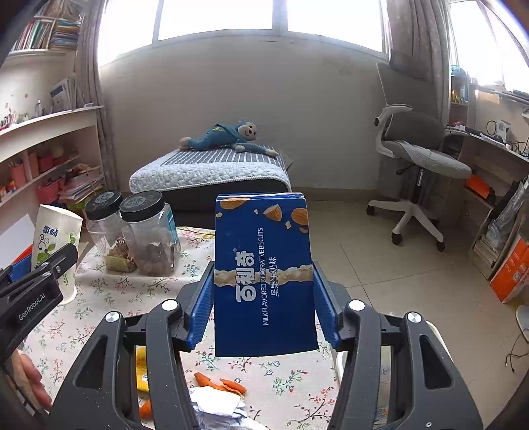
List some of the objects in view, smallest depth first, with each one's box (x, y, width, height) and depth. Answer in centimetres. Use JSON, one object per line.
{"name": "orange carrot", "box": [220, 378, 27, 17], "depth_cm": 19.2}
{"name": "clear plastic jar", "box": [84, 190, 53, 82], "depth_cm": 30.5}
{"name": "clear plastic jar", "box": [120, 191, 61, 86], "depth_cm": 33.1}
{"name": "bed", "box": [129, 148, 163, 81], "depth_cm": 59.8}
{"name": "blue plush monkey", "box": [180, 121, 98, 36], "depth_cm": 86.6}
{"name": "gray office chair", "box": [366, 52, 105, 199], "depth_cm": 88.2}

